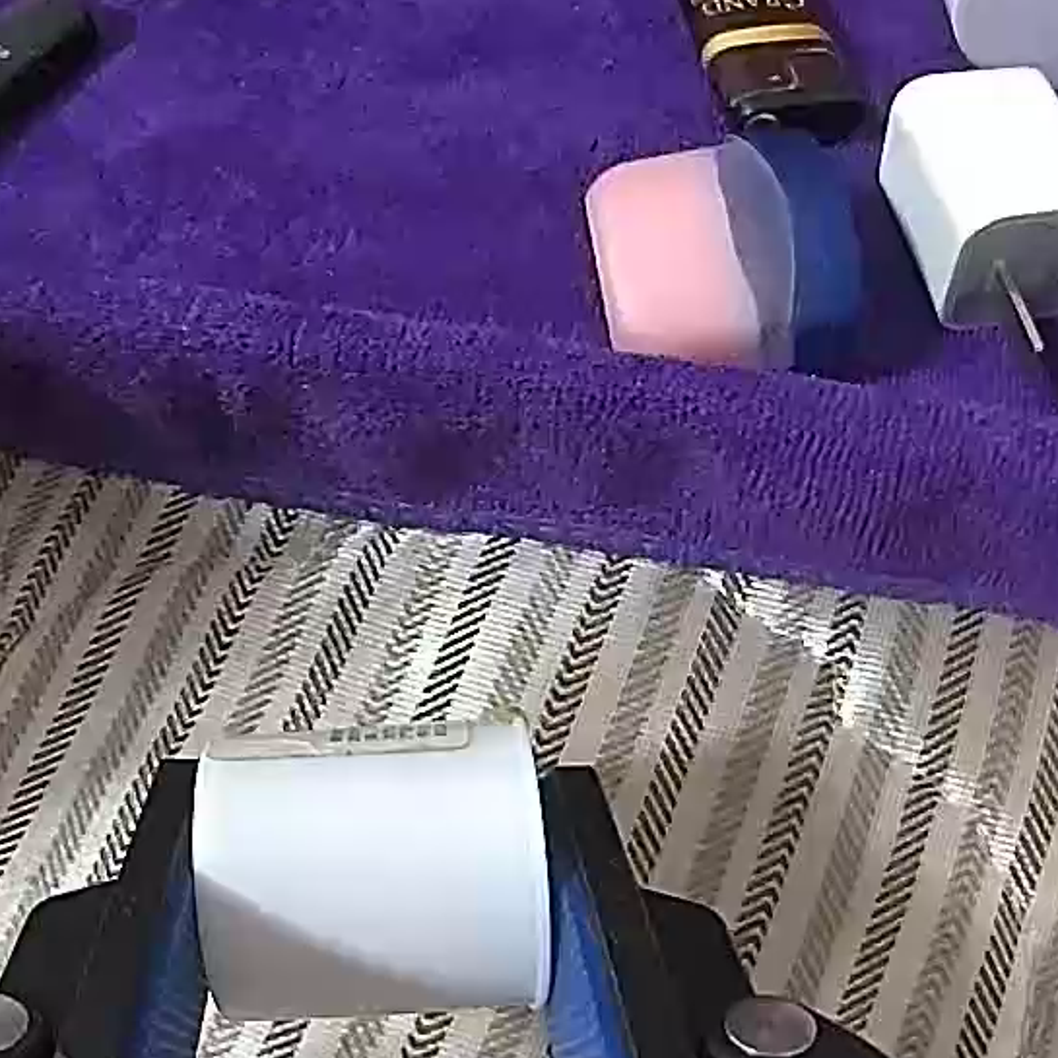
Based on the image, is the white cylinder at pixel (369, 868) less than 20 mm across? (Y/N)

N

What horizontal direction, left or right, takes the white cylinder to the white charger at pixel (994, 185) in this picture?

Right

Compared to the white cylinder, is the white charger down or up on screen?

Up

